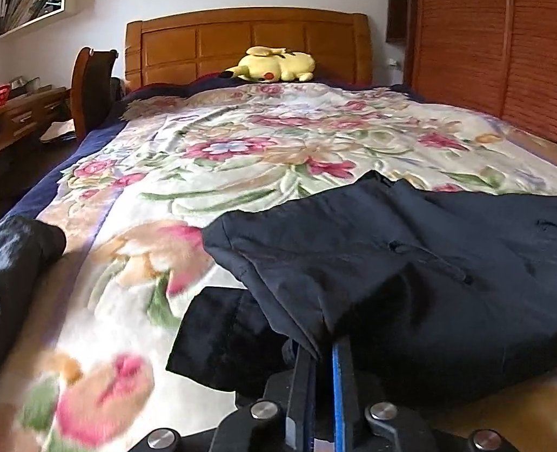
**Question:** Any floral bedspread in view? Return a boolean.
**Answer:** True

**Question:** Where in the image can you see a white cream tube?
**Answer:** This photo doesn't show any white cream tube.

